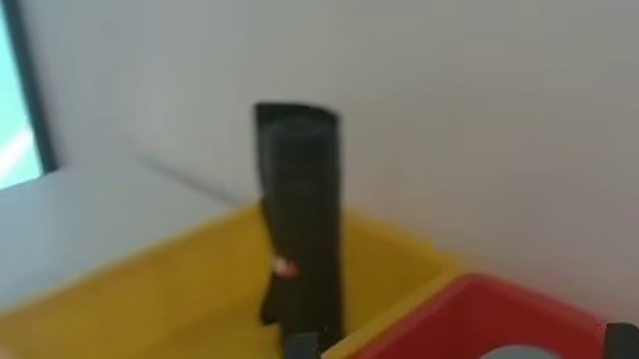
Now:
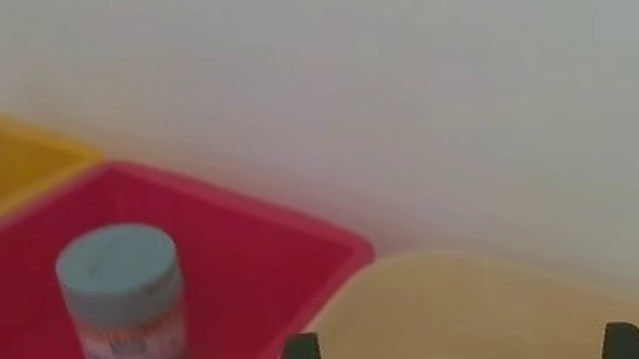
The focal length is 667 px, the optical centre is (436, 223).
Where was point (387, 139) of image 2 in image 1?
out of view
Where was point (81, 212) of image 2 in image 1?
[450, 320]
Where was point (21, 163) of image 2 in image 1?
[386, 265]
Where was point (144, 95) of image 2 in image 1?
[495, 212]
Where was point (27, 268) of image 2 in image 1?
out of view
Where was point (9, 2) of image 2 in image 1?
[385, 124]
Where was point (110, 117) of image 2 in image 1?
[456, 228]
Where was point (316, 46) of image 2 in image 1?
out of view
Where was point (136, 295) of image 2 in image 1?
out of view
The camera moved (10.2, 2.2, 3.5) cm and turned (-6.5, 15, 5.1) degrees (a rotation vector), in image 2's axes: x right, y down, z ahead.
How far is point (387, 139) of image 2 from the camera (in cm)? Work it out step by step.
Match in image 1: out of view, so can't triangulate
Depth ~ 36.1 cm
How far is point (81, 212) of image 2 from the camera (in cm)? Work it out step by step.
Match in image 1: (450, 320)
Lens distortion: small
Corrected for the turn = (450, 320) rotated by (6.5, -15, -5.1) degrees = (278, 251)
Shift in x = 278 - 81 = 197 px
Pixels from centre = 278 - 436 = -158 px
Depth = (focal length * move right - pixels from centre * move ahead) / shift = (667 * 10.2 - (-158) * 3.5) / 197 = (6803.4 - (-553)) / 197 = 7356.4 / 197 = 37.3 cm
